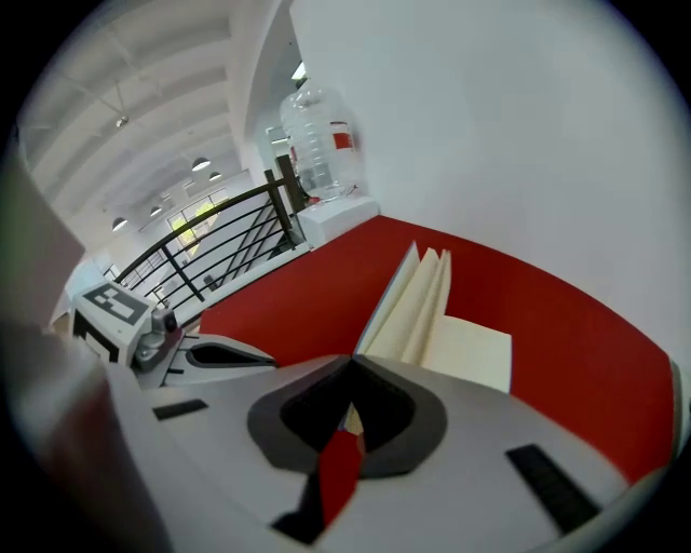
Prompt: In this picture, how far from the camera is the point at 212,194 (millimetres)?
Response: Roughly 3740 mm.

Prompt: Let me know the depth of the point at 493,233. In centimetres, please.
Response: The point at 493,233 sits about 35.2 cm away.

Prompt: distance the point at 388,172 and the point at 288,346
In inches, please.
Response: They're about 25.4 in apart.

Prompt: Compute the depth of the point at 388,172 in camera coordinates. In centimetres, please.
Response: It's 55.1 cm away.

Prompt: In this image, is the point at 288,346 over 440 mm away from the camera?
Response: No

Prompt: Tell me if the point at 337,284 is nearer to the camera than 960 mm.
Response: Yes

